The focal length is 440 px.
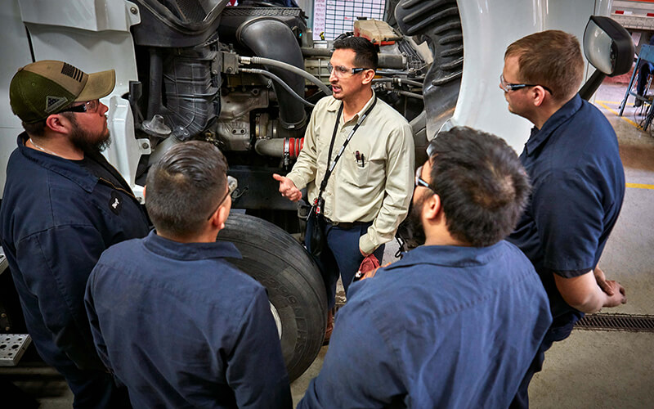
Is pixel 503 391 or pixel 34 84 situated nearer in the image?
pixel 503 391

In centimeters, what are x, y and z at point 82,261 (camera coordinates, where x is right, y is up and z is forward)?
(-76, -18, 137)

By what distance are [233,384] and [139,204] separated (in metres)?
0.95

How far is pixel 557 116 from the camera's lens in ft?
4.64

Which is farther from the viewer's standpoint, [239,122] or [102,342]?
[239,122]

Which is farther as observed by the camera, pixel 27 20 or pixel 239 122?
pixel 239 122

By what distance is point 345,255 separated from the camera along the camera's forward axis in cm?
220

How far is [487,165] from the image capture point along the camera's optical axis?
0.93 meters

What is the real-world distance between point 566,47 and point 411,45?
228cm

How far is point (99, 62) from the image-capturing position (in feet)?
6.47

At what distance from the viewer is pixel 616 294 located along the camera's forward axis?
159 cm

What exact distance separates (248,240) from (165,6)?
1.15m

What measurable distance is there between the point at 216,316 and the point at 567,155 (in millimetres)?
1106

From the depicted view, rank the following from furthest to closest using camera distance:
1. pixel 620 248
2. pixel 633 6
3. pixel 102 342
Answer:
1. pixel 633 6
2. pixel 620 248
3. pixel 102 342

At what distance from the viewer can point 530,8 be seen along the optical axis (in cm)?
178

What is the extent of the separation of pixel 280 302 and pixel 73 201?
3.33 ft

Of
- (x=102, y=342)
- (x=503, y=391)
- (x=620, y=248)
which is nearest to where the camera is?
(x=503, y=391)

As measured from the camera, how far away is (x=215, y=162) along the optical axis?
1.09 metres

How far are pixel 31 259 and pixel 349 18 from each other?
6.88 meters

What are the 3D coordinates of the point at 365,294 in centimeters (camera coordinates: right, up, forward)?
(8, -19, 96)

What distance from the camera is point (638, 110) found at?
7.86m

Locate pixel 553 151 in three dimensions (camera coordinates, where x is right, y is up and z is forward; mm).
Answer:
(704, 164, 1367)

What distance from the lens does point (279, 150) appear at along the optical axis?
2771 mm
